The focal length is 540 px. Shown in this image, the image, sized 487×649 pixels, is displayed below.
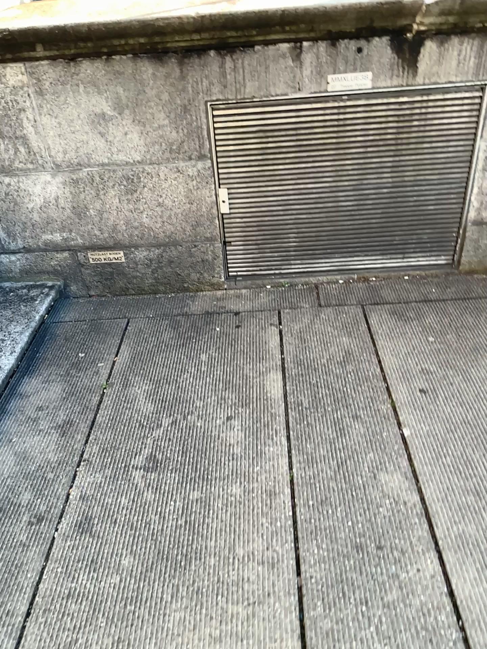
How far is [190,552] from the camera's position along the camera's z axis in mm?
1585

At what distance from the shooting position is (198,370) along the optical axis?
2301 millimetres

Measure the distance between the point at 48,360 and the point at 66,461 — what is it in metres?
0.65

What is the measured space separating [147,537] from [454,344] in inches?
58.2

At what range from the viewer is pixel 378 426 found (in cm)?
195

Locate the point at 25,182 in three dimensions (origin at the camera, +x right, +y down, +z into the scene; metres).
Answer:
(-1.02, -0.63, 2.52)

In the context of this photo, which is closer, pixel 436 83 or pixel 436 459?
pixel 436 459

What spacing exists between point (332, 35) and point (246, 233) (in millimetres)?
933

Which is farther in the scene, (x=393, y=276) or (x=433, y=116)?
(x=393, y=276)

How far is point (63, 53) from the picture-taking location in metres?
2.15

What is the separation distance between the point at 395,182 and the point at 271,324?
87 centimetres

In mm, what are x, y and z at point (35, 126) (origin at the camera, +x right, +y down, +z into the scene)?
(-910, -839, 2359)

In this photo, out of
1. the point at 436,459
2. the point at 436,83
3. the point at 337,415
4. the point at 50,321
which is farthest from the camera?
the point at 50,321

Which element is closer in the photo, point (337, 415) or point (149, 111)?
point (337, 415)

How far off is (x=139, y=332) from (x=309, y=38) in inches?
57.9

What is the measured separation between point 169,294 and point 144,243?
1.00 ft

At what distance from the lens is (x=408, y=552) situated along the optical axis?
5.01ft

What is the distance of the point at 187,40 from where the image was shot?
2088 millimetres

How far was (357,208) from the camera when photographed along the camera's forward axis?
2533mm

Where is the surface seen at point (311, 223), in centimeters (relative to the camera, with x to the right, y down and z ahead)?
(34, -46, 259)

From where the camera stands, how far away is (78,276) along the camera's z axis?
279cm

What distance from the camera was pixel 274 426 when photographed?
199 cm

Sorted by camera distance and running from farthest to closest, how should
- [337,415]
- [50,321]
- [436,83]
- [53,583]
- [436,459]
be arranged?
[50,321] → [436,83] → [337,415] → [436,459] → [53,583]
